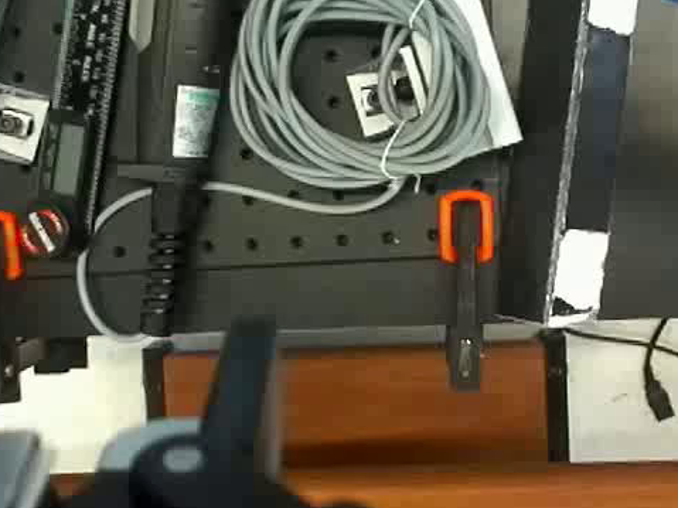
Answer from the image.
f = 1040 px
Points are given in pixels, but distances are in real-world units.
<question>Report the point-to-point distance between point (213, 92) and point (613, 330). Use a full sentence.</question>
<answer>The Euclidean distance from point (213, 92) to point (613, 330) measures 89.5 centimetres.</answer>
<question>From the camera, how far is point (466, 191)? Use a full sentence.</question>
<answer>In camera coordinates, point (466, 191) has a depth of 55.6 centimetres.</answer>
<question>Distance of point (238, 145) from the lens? Use a full sentence.</question>
<answer>The z-distance from the camera to point (238, 145) is 57.2 centimetres.</answer>
<question>What's farther from the viewpoint: point (213, 92) or point (636, 413)? Use a full sentence.</question>
<answer>Comparing point (213, 92) with point (636, 413), the object at greater depth is point (636, 413).</answer>
<question>how far away is point (613, 330) from the camera in this shot
Use a full sentence.</question>
<answer>From where the picture was taken, point (613, 330) is about 132.5 centimetres away.</answer>
<question>Checking: how far is point (466, 191) from point (143, 493)? Use a full sentence.</question>
<answer>distance from point (466, 191) to point (143, 493) is roughly 45.8 centimetres</answer>
